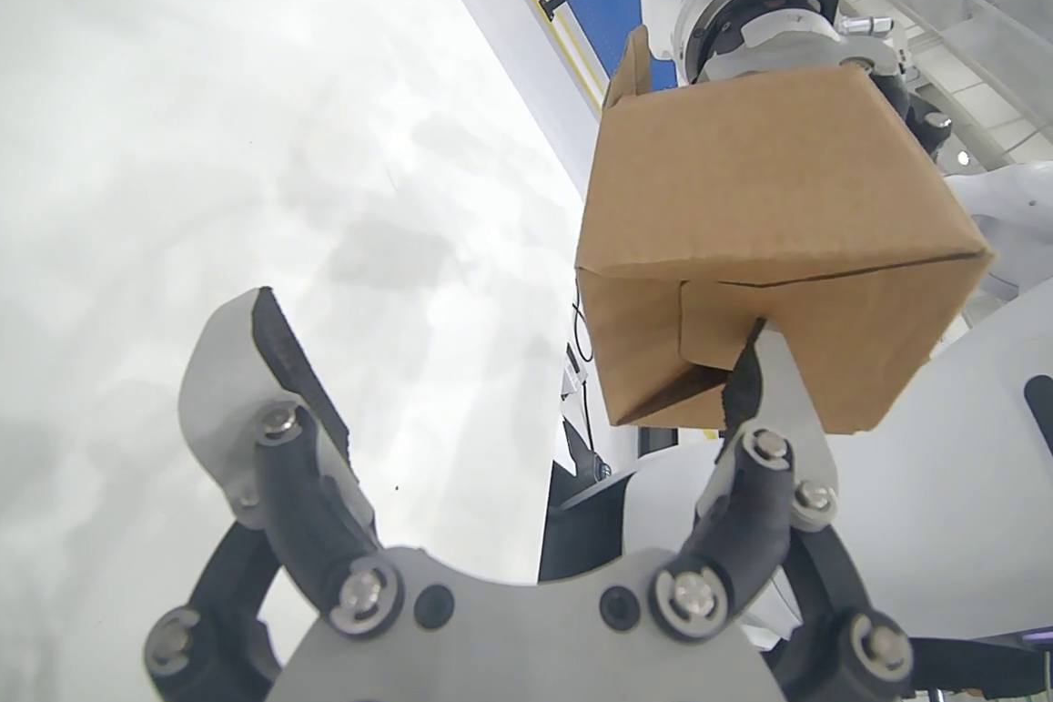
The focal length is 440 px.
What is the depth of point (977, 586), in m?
0.286
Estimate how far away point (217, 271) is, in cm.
23.5
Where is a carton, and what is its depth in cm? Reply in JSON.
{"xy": [767, 194], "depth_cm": 9.9}
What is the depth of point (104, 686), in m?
0.148
